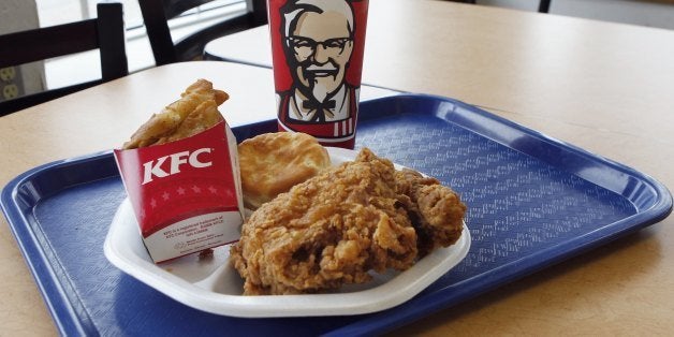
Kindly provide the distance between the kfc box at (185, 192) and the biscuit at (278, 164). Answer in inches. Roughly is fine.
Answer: Approx. 4 inches.
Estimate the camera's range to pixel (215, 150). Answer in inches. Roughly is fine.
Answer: Approx. 29 inches.
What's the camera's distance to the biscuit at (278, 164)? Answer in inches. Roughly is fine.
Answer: Approx. 31 inches.
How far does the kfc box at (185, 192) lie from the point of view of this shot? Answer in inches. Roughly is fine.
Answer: Approx. 28 inches.
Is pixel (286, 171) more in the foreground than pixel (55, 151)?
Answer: Yes.
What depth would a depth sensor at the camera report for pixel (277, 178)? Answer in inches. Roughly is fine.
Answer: Approx. 30 inches.
